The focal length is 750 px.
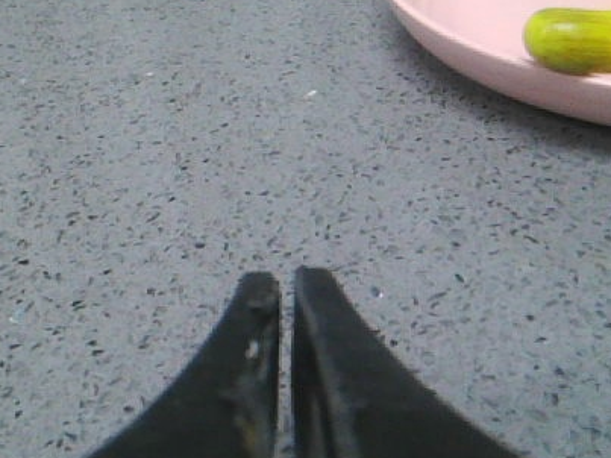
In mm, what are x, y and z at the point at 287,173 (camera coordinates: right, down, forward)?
(-5, -16, 222)

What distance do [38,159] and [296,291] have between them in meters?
0.154

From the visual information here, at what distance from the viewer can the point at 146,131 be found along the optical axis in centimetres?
24.3

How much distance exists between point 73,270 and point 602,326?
0.128 m

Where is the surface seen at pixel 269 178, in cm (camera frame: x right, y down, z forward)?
(-1.1, -1.5, 22.1)

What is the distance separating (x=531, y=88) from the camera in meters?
0.218

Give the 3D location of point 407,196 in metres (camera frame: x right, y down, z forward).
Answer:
(0.029, -0.009, 0.212)

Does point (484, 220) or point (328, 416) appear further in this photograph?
point (484, 220)

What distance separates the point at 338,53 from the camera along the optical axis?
27.8 centimetres

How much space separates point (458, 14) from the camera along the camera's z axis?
0.291 metres

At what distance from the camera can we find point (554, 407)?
0.522ft

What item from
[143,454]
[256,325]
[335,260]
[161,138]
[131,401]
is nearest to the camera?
[143,454]

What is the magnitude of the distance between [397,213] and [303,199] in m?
0.027

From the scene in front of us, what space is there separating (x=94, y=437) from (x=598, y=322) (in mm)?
112

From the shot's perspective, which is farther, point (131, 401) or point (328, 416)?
point (131, 401)

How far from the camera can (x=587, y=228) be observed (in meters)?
0.199

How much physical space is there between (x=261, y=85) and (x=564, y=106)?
102 millimetres

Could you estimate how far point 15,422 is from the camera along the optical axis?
161 millimetres

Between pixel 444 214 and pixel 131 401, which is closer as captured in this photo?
pixel 131 401

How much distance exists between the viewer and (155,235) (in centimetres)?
20.3

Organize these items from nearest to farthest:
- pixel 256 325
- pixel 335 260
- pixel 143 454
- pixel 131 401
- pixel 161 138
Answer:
1. pixel 143 454
2. pixel 256 325
3. pixel 131 401
4. pixel 335 260
5. pixel 161 138

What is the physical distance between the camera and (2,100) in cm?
26.2

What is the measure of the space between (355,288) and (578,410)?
55 mm
